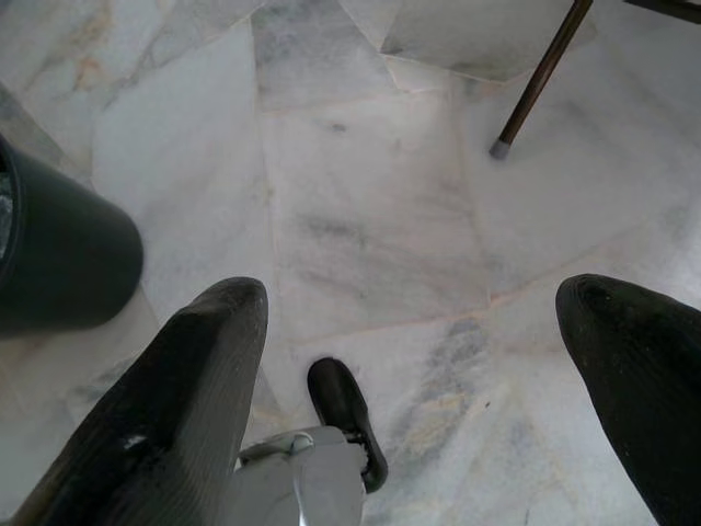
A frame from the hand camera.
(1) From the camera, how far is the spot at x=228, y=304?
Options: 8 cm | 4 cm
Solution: 8 cm
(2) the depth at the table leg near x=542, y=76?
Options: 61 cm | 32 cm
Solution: 61 cm
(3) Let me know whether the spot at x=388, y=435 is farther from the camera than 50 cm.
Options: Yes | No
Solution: Yes
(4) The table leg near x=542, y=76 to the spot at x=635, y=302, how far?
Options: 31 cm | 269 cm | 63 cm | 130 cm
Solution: 63 cm
